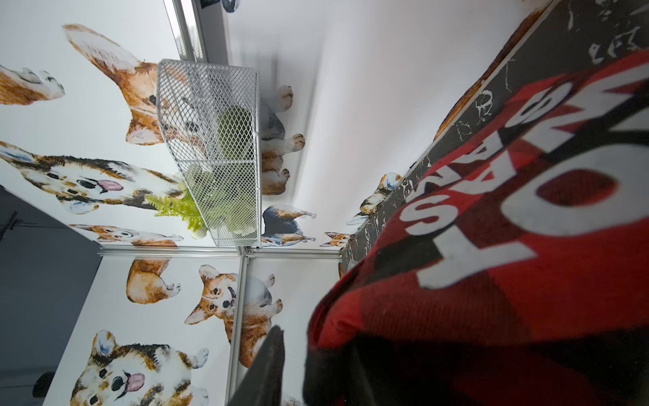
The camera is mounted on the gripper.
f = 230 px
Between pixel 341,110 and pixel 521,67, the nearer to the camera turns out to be pixel 521,67.
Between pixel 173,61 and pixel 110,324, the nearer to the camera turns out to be pixel 173,61.
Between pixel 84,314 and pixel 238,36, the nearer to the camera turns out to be pixel 238,36.
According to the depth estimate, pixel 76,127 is 41.6 cm from the camera.
